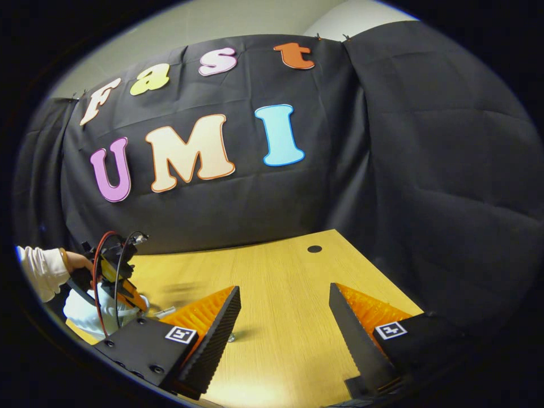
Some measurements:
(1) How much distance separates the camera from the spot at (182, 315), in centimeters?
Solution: 9cm.
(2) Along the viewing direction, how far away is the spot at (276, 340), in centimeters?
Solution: 29cm.
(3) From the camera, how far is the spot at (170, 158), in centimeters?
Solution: 65cm.
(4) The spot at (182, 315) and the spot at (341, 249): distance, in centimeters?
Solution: 63cm.
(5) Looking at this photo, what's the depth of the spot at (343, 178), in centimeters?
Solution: 77cm.
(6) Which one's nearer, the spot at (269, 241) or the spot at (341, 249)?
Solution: The spot at (341, 249).
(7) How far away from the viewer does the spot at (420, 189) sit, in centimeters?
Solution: 53cm.
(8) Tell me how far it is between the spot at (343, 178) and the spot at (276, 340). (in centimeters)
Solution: 74cm.
